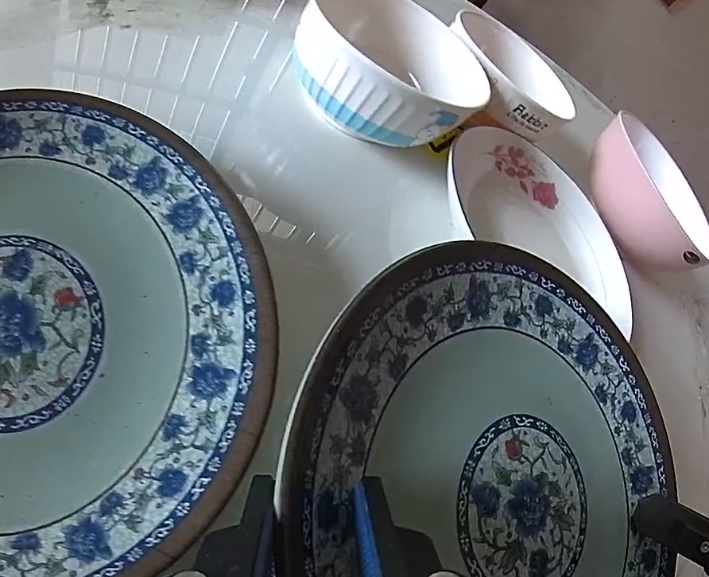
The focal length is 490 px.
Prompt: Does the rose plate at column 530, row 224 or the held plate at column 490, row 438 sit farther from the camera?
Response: The rose plate.

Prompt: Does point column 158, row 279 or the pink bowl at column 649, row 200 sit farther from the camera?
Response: The pink bowl at column 649, row 200.

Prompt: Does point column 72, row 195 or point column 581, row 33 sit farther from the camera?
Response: Point column 581, row 33.

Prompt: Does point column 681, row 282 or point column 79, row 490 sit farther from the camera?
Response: Point column 681, row 282.

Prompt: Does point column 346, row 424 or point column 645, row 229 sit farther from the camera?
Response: Point column 645, row 229.

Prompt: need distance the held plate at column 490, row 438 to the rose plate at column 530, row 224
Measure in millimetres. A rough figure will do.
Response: 211 millimeters.

